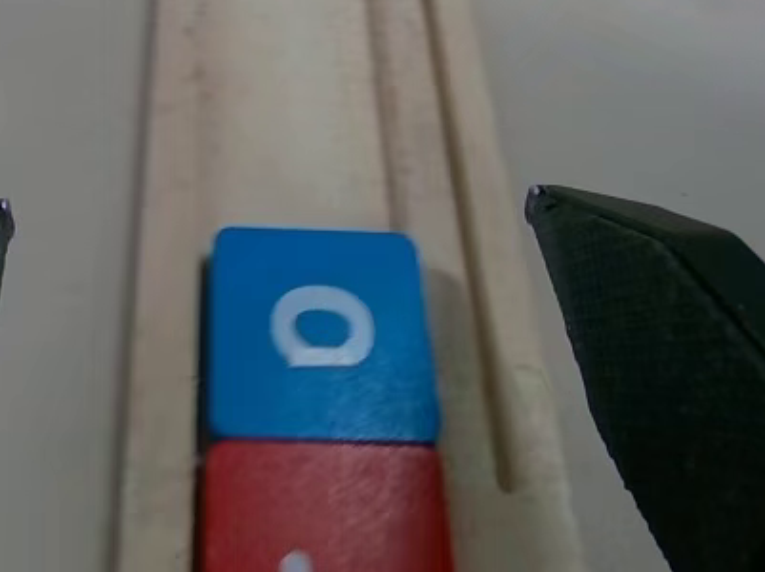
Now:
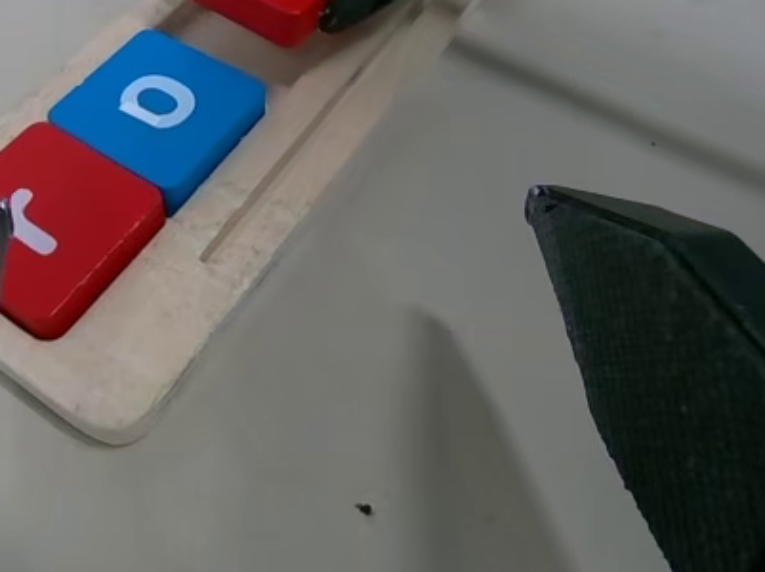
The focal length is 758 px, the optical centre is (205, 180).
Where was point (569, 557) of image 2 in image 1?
out of view
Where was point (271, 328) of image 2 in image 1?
out of view
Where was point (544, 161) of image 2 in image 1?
out of view
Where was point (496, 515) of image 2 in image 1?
out of view
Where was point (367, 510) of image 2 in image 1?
out of view
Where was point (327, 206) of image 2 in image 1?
out of view
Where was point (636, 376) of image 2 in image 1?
on the gripper
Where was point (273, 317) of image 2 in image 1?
out of view
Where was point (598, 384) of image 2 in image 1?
on the gripper
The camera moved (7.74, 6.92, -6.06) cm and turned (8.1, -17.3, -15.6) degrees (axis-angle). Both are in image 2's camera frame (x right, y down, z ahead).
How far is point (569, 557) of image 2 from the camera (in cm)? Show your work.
Same point in image 1: out of view, so can't triangulate
Depth by eye: about 9.8 cm
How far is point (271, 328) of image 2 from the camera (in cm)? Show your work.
Same point in image 1: out of view, so can't triangulate
Depth by eye: about 12.0 cm
